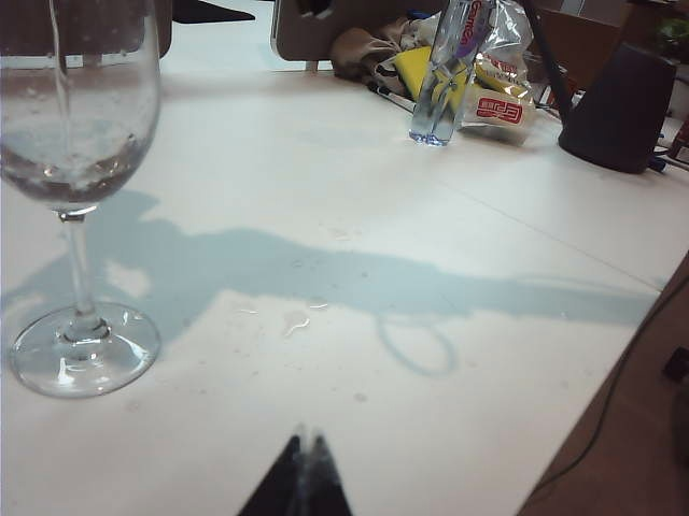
For this image, determine the depth of the spot at pixel (x=361, y=80). Use mm. Digits only.
924
camera to the spot at pixel (x=447, y=321) distance pls
Use mm. Digits only.
360
Tell me how far into the scene the spot at pixel (x=481, y=317) sits, measured from the camera. Use mm. Digits only.
374
Which of the spot at pixel (x=153, y=190) and the spot at pixel (x=635, y=120) is at the front, depth-wise?
spot at pixel (x=153, y=190)
What's the z-distance of the spot at pixel (x=18, y=158) from the camera? Use mm. Digits only.
188
